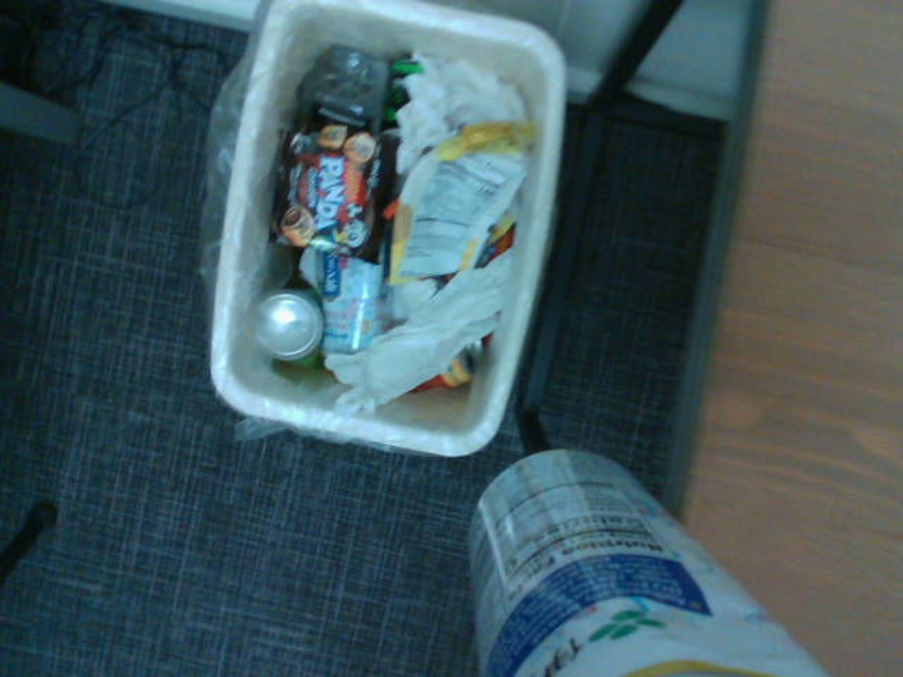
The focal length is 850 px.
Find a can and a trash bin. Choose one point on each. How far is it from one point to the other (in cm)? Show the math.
Can: at (289, 316), depth ≈ 64.9 cm
Trash bin: at (438, 422), depth ≈ 63.2 cm
Offset in the image plane ≈ 13.8 cm
Depth offset = 64.9 - 63.2 = 1.7 cm
Total distance = sqrt(offset in the image plane^2 + depth offset^2) = sqrt(13.8^2 + 1.7^2) = 13.9 cm
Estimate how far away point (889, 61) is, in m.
0.35
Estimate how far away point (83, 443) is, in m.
1.02
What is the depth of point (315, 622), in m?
1.03
